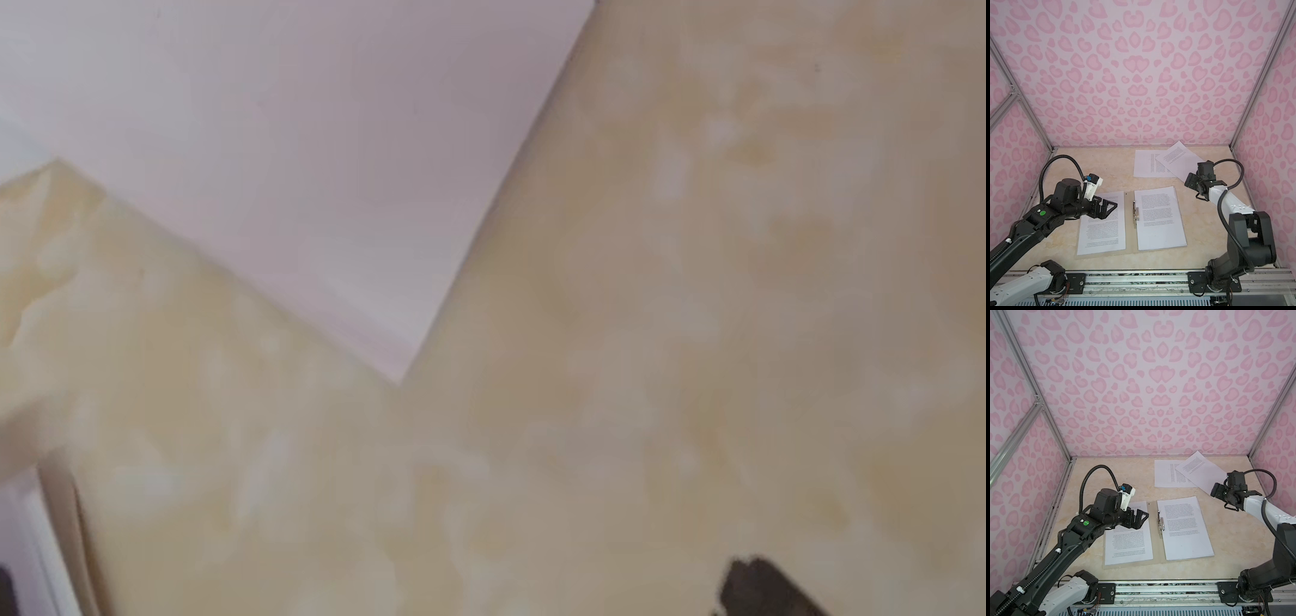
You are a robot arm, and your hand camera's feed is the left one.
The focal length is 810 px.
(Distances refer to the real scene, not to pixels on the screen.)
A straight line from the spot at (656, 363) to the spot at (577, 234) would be 3.0 cm long.
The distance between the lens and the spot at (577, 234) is 18.5 cm.
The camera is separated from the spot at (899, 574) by 18.2 cm.
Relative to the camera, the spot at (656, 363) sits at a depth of 18.5 cm.
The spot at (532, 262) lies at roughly 18.6 cm from the camera.
